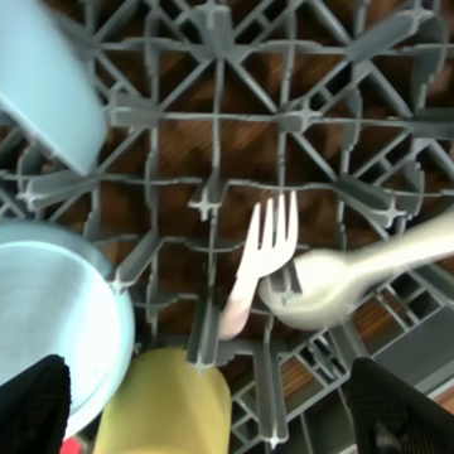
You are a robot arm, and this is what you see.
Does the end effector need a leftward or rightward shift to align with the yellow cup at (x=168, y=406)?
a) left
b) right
a)
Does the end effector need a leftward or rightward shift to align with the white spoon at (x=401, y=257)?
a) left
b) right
b)
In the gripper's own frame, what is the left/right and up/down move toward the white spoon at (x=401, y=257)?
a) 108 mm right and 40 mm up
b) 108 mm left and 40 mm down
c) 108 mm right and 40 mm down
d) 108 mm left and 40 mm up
c)
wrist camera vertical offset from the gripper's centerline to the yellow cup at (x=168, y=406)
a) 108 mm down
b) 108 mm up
a)
